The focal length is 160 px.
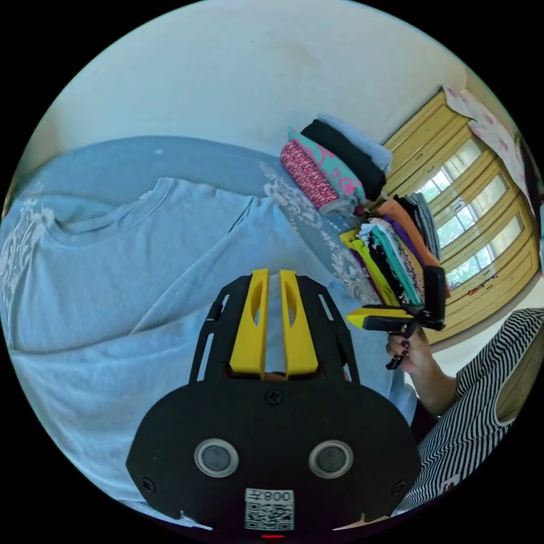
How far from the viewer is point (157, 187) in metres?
0.32

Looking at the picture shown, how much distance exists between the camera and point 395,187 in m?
1.30

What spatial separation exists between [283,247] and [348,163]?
0.59 m

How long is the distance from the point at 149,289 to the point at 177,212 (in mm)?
206

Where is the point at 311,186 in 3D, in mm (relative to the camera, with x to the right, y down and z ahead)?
(189, -450, 708)

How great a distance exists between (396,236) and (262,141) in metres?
0.91

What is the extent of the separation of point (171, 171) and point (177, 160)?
8.4cm

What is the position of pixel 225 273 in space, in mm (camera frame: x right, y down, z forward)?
(-102, -6, 329)

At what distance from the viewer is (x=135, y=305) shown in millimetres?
205

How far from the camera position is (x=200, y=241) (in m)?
0.33

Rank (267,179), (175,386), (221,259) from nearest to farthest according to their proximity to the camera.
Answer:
1. (175,386)
2. (221,259)
3. (267,179)

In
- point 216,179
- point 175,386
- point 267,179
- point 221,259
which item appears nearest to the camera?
point 175,386

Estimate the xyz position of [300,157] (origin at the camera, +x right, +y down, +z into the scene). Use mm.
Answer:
(141, -632, 699)

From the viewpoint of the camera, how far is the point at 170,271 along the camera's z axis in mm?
267

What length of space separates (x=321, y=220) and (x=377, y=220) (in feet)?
0.96

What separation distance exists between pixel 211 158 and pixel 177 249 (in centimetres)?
47.1

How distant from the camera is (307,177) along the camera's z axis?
706mm

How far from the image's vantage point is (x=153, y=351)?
0.18 m

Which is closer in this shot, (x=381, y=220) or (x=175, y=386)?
(x=175, y=386)

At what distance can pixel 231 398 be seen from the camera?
1.83 inches

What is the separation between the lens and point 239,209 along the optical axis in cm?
45.0

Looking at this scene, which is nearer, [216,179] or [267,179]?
[216,179]

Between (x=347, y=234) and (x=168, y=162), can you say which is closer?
(x=168, y=162)
